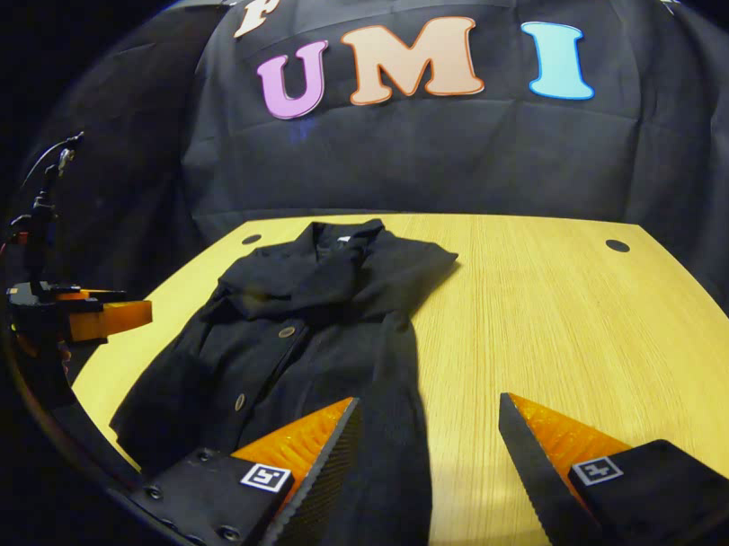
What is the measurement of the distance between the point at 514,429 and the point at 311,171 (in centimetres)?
94.6

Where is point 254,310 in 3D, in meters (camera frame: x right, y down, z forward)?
(-0.152, 0.053, 0.385)

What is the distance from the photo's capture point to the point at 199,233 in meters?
1.212

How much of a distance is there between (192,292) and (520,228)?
0.681 metres

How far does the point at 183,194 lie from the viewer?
3.589 ft

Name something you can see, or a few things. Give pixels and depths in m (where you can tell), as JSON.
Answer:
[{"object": "thin dark stand", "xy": [43, 210]}, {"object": "garment", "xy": [304, 345], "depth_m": 0.328}]

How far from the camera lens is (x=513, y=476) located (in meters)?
0.152

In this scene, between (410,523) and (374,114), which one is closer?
(410,523)

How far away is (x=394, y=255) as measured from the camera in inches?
19.46

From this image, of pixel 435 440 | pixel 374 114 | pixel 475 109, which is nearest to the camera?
pixel 435 440

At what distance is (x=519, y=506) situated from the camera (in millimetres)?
126

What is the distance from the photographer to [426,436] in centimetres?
20.8

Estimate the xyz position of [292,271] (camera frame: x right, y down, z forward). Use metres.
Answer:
(-0.114, -0.004, 0.458)

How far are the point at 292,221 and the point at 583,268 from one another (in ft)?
2.291

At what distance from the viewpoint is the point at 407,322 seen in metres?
0.339

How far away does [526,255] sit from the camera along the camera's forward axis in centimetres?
44.7

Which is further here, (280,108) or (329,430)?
(280,108)

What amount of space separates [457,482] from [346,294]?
9.77 inches
